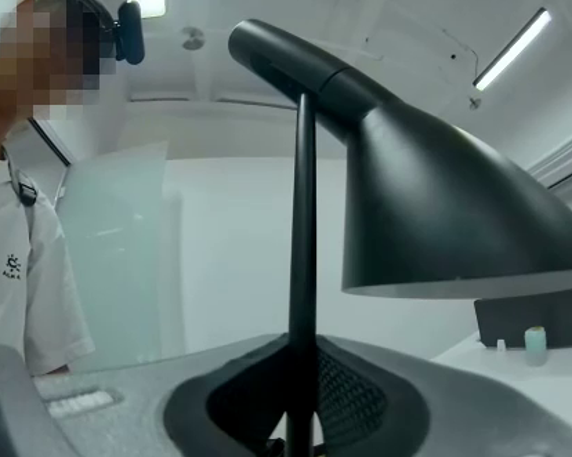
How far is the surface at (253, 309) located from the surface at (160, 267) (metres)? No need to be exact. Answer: 0.72 metres
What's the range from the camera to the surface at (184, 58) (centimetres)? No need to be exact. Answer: 177 centimetres
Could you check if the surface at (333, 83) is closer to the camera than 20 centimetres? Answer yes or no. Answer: yes
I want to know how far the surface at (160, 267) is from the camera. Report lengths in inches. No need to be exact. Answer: 53 inches
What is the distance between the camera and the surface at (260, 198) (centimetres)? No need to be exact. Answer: 169 centimetres
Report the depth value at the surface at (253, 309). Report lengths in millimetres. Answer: 1360 millimetres
